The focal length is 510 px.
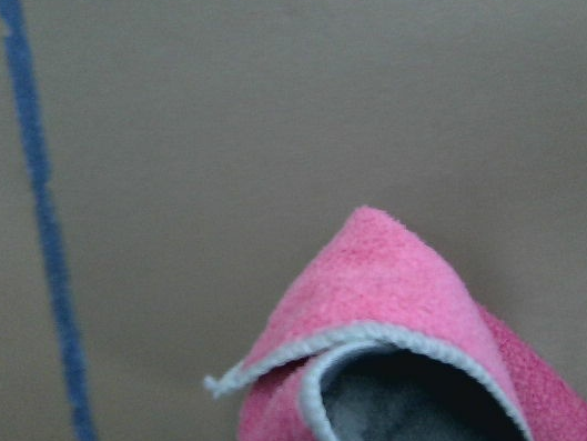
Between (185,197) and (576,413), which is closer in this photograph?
(576,413)

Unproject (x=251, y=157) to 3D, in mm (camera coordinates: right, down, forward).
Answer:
(-15, -22, 179)

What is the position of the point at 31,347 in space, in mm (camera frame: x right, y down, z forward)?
(-101, 49, 198)

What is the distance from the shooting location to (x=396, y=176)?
173 millimetres

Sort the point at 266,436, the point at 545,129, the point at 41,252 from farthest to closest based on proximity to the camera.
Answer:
the point at 41,252, the point at 545,129, the point at 266,436

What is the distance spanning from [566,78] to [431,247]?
69mm

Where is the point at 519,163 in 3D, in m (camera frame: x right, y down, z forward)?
(0.074, -0.018, 0.167)

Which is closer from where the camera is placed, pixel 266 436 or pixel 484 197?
pixel 266 436

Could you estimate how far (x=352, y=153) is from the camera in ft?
0.570

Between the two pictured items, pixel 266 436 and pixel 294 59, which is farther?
pixel 294 59

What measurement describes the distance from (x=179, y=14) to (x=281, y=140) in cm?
5.6

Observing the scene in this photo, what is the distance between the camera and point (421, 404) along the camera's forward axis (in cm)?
16.6

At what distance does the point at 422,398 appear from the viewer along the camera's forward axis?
16.6 centimetres

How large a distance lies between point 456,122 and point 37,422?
0.632ft

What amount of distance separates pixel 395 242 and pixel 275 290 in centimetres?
4.9

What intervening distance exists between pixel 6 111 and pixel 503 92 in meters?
0.176

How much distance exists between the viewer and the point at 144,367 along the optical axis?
0.193 meters

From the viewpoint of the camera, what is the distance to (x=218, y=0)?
0.571 ft

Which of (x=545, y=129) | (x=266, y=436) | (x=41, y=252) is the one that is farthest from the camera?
(x=41, y=252)

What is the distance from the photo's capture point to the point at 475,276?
173mm

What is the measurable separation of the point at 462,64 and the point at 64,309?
0.167m

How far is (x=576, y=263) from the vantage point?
16.8 cm

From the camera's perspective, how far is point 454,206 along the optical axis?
171 millimetres
